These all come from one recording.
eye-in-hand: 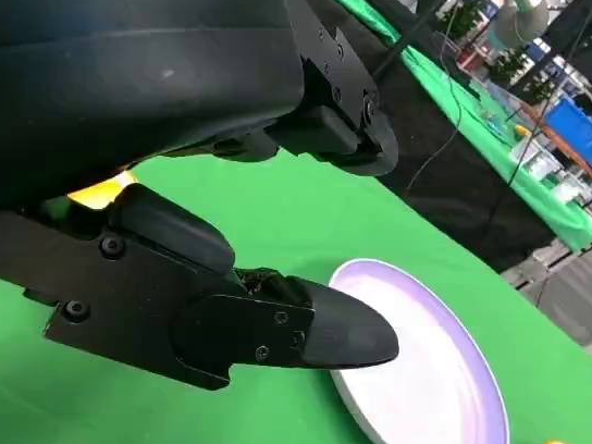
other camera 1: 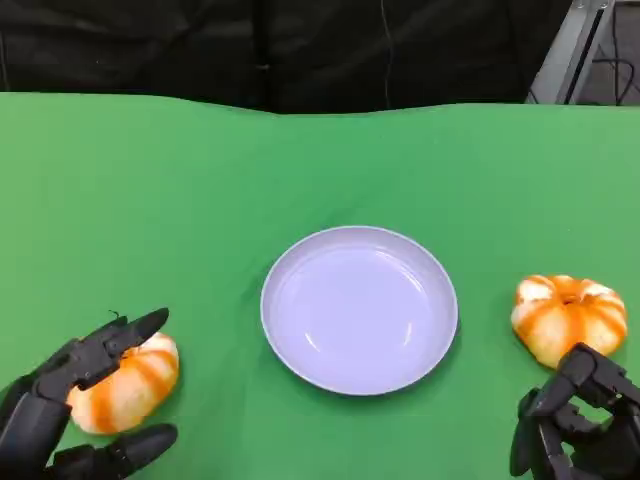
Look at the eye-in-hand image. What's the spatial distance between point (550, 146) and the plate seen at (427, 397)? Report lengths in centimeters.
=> 95.0
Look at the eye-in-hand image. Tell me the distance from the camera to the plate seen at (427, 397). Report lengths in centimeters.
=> 35.1
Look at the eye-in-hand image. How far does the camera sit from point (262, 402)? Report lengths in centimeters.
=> 26.2
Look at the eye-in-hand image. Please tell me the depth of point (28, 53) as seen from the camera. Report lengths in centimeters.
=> 5.6
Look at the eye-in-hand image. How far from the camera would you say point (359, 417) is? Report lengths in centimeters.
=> 27.6
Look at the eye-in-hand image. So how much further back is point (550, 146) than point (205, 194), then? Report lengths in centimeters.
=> 69.4
